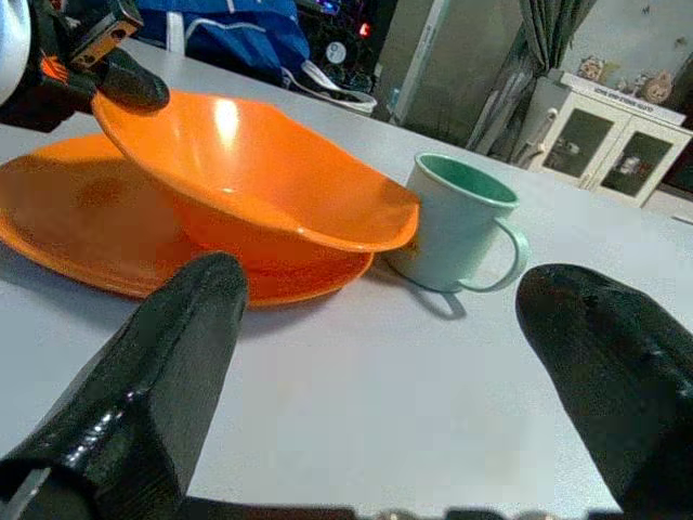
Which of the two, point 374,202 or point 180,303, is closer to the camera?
point 180,303

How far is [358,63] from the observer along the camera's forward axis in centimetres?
102.6

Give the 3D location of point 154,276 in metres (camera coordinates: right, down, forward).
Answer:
(-0.096, 0.011, 0.217)

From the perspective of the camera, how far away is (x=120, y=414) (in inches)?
2.17

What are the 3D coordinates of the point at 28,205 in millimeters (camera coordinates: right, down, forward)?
(-162, -25, 222)

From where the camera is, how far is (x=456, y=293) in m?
0.310

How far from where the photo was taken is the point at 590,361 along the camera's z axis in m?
0.076

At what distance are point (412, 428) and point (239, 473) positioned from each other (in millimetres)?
80

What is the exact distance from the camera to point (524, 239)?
0.291m

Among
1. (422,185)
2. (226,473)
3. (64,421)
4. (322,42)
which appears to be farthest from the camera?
(322,42)

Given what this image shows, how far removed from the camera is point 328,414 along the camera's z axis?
0.186 meters

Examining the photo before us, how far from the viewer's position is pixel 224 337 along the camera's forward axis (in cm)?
8.8

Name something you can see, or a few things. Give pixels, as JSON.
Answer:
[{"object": "white cabinet", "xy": [606, 134]}]

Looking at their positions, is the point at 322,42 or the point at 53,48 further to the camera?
the point at 322,42

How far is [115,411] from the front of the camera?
5.5 cm

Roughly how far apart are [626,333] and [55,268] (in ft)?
0.684

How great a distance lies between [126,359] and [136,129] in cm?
21.4

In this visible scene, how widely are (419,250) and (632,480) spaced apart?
235 mm
